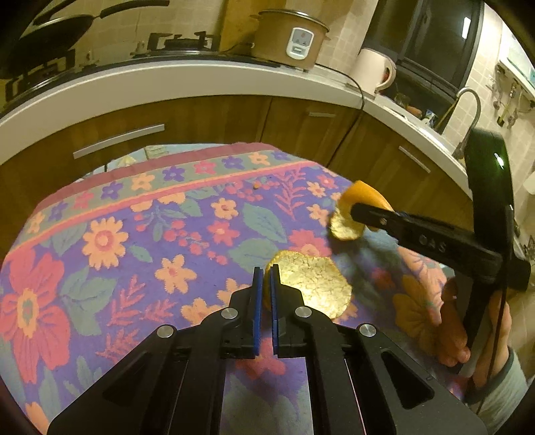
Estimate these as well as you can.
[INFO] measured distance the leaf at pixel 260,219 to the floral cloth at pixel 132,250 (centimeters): 12.2
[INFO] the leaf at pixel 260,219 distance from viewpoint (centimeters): 20.0
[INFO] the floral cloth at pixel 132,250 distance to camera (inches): 5.7
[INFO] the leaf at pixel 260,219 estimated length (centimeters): 4.6
